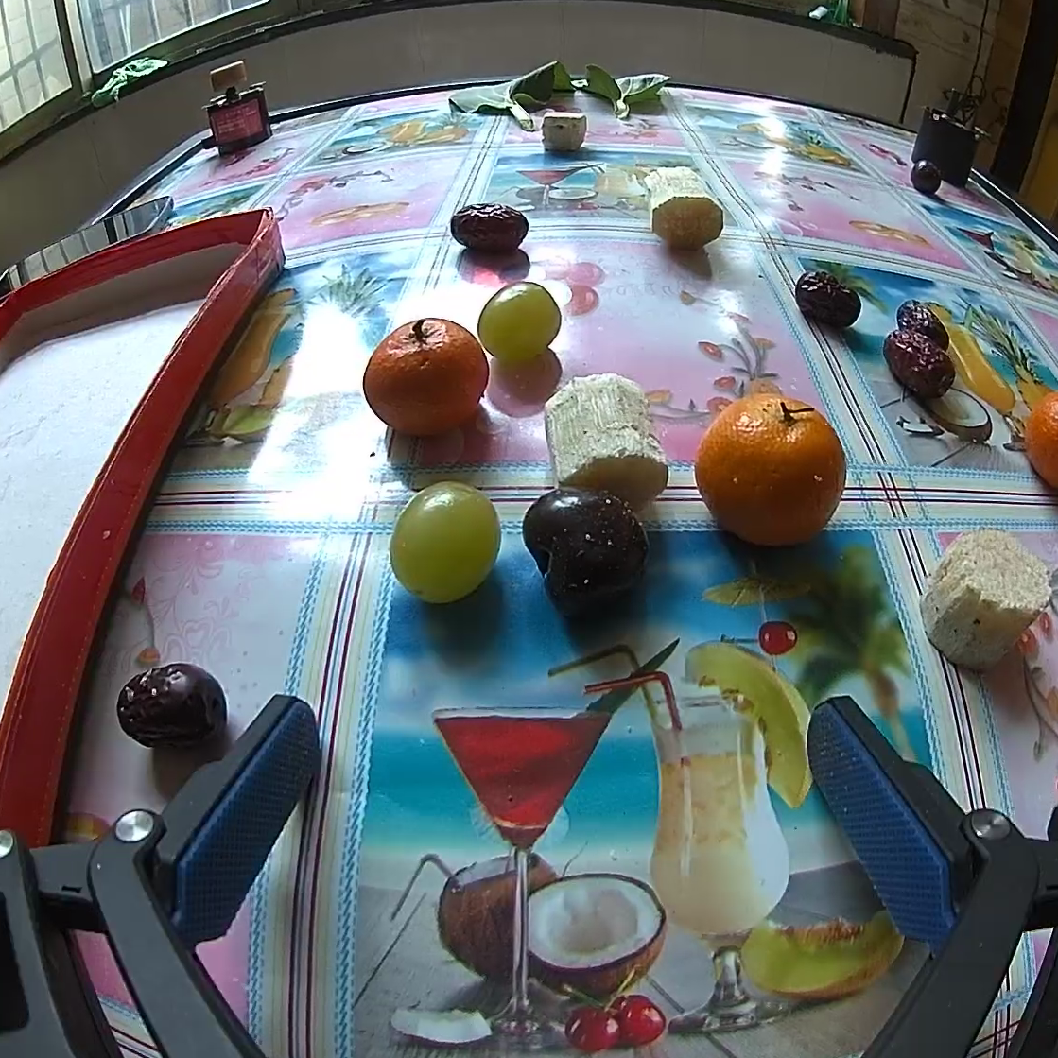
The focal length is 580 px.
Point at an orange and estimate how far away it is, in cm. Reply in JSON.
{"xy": [771, 462], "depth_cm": 11.7}
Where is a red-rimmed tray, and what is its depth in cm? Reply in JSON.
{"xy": [78, 386], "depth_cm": 17.9}
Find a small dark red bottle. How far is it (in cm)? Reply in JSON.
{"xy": [236, 116], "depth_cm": 36.5}
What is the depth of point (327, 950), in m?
0.082
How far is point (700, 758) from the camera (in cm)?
10.8
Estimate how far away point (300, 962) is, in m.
0.080
